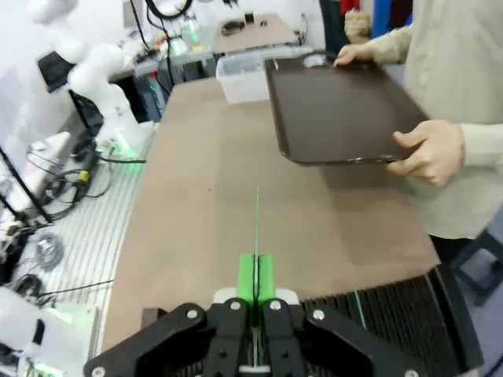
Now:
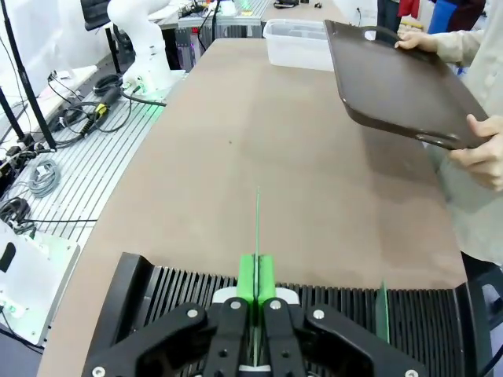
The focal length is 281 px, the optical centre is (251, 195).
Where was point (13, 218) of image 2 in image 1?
[30, 294]
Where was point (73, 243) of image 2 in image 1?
[91, 306]
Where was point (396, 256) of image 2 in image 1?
[370, 258]
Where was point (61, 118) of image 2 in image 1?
[49, 190]
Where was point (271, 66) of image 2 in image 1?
[230, 105]
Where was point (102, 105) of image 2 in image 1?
[85, 172]
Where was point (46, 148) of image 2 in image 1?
[43, 222]
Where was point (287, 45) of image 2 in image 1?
[240, 83]
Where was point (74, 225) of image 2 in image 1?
[88, 290]
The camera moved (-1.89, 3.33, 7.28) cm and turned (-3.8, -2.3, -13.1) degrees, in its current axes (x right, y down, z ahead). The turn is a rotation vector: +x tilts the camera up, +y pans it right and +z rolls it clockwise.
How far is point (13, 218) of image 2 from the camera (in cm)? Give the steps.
Match in image 1: (30, 294)
Lens distortion: too large to triangulate
Depth ≈ 54.8 cm
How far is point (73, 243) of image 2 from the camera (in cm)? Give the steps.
Match in image 1: (91, 306)
Lens distortion: too large to triangulate
Depth ≈ 52.3 cm
